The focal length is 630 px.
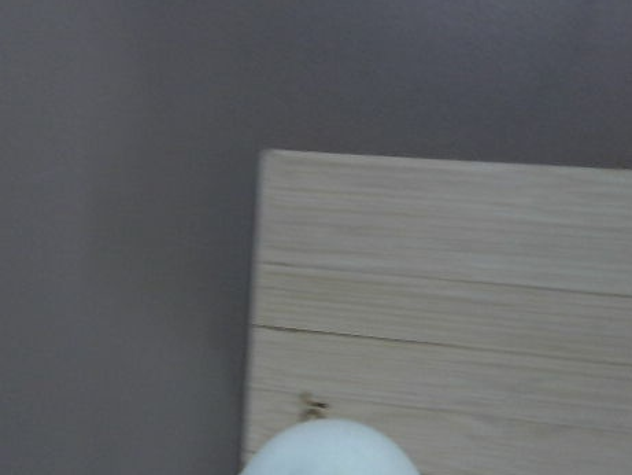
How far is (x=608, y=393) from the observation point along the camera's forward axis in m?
0.220

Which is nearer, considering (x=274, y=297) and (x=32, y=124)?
(x=274, y=297)

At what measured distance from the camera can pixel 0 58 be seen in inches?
10.15

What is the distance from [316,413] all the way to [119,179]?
0.120 metres

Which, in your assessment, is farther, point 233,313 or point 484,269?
point 233,313

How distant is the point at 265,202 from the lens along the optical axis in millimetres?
232

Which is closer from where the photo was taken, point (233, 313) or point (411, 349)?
point (411, 349)

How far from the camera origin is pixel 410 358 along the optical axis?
0.226 meters

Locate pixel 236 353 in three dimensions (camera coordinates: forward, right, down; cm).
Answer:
(24.6, -3.1, 4.5)

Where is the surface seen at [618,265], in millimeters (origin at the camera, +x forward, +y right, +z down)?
(221, 102, 9)

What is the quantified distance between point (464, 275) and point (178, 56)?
0.139 meters

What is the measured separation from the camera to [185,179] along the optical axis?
0.250 m

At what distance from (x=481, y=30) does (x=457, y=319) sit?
108 mm

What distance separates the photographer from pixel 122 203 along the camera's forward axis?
0.252 meters

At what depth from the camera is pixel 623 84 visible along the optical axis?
0.781 ft

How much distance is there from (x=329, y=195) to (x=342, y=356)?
0.058 m

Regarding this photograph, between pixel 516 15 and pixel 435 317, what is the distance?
0.117m

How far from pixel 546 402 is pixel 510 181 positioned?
7.7cm

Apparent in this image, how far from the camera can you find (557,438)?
0.221 meters

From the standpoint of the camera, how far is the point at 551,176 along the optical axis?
0.224 metres

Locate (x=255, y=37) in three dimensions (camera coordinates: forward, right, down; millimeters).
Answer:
(249, -24, -79)
